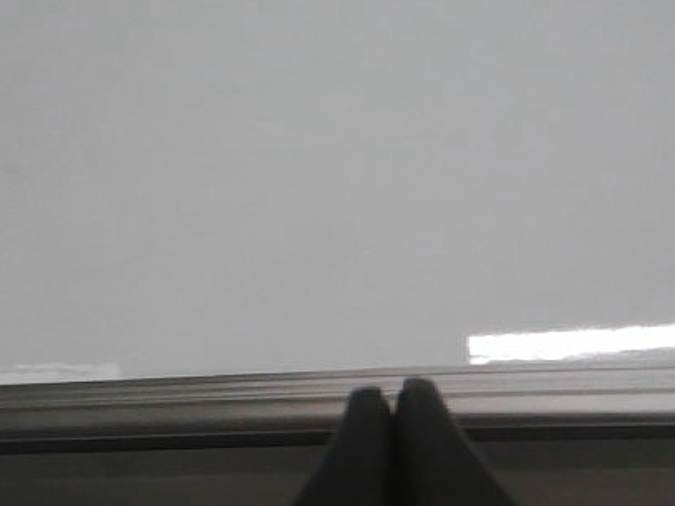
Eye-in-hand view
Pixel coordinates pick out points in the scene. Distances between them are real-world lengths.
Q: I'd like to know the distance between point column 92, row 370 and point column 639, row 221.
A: 21.3 centimeters
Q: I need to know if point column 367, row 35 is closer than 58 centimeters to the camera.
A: yes
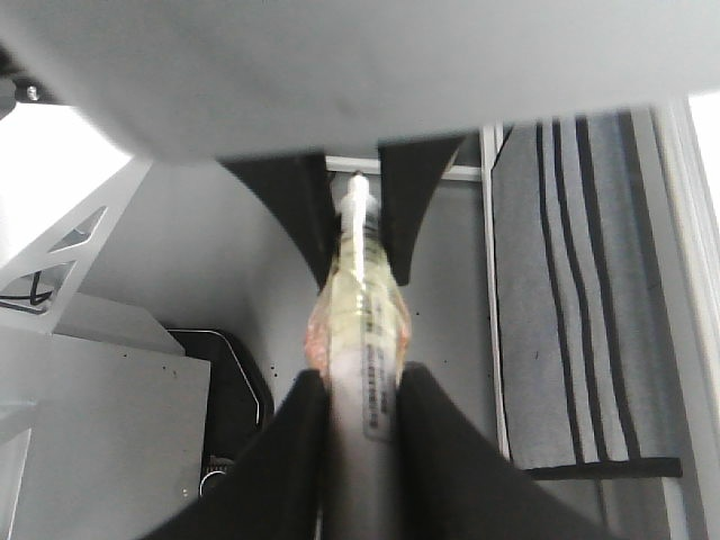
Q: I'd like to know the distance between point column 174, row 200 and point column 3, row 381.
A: 76.4 centimeters
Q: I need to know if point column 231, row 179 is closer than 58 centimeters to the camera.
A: no
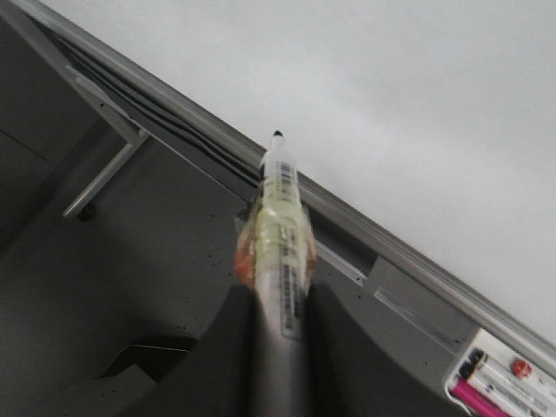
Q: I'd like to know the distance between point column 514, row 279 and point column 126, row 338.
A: 107.3 centimeters
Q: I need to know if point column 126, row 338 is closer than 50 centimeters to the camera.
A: no
